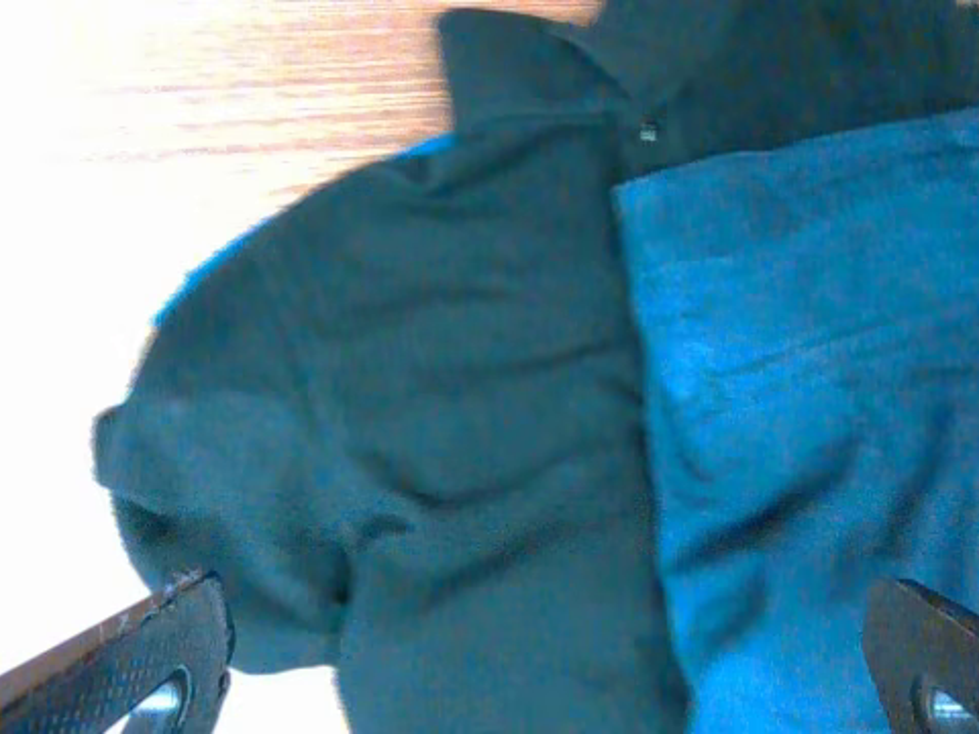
side offset from the jaws to the black polo shirt near [368, 447]: Left 0.07 m.
forward gap from the fingertips along the tool axis to the black polo shirt near [368, 447]: 0.13 m.
fingertip plane to the blue garment near [892, 421]: 0.18 m.
lateral correction for the blue garment near [892, 421]: Right.
